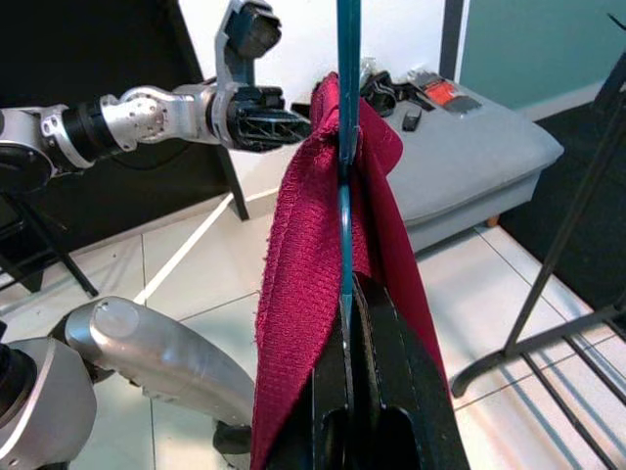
Give me the range from the camera to the thin blue bar near (344, 147). (Unit: inches) That's 4.2 in.
Is the point at (405, 381) or is the point at (414, 279) the farther one from the camera? Looks like the point at (414, 279).
Find the depth of the point at (505, 411). (Unit: inches) Looks like 35.4 in.
Could you estimate how far the point at (256, 147) is from the camera? (Unit: inches) 16.0 in.
What's the distance to the point at (468, 379) from the camera position? (Unit: inches) Depth: 34.5 in.
camera distance: the point at (371, 164) less than the point at (156, 349)? Yes
Please estimate how far the point at (414, 279) lies from the thin blue bar near (344, 147). (Unit: inches) approx 1.8 in
